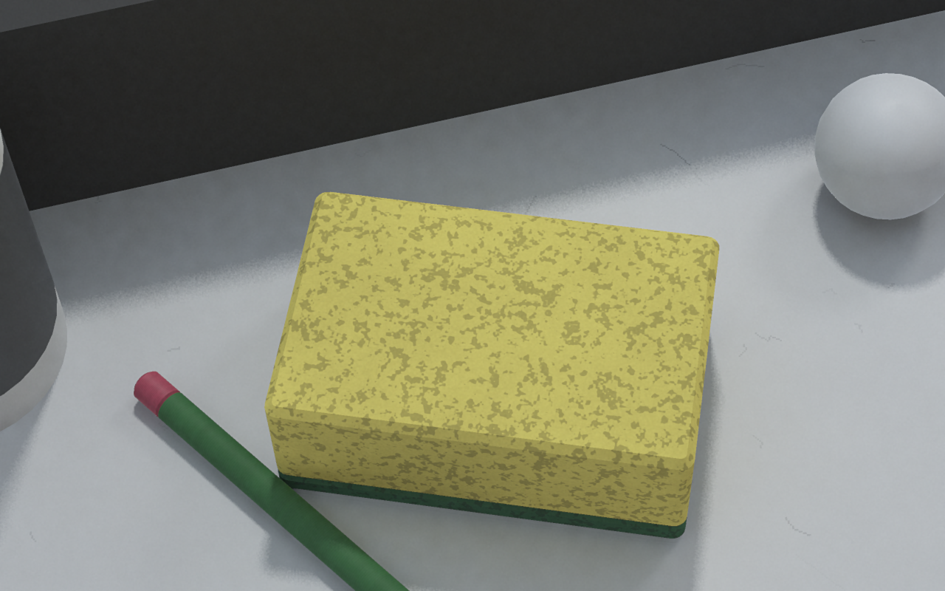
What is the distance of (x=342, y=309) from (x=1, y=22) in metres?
0.113

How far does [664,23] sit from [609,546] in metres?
0.156

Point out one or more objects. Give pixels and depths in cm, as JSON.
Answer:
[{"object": "sponge", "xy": [495, 363], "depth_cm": 51.2}]

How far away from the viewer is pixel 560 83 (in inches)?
23.75

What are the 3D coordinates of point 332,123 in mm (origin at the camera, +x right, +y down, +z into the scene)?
(-40, -49, 591)

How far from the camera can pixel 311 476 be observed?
530mm

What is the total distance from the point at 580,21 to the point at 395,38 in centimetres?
5.4

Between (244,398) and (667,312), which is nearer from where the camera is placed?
(667,312)

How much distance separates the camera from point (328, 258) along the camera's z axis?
530 mm

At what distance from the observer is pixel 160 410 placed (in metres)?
0.544

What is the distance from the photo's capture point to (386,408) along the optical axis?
19.90 inches

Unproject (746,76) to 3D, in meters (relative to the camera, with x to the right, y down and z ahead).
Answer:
(0.080, -0.064, 0.609)

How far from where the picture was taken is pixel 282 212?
1.925ft

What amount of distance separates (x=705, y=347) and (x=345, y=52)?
0.132m

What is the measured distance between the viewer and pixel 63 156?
573 mm

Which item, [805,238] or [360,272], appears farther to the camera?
[805,238]

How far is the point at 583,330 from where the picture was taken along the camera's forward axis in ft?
1.694

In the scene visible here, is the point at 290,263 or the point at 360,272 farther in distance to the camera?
the point at 290,263
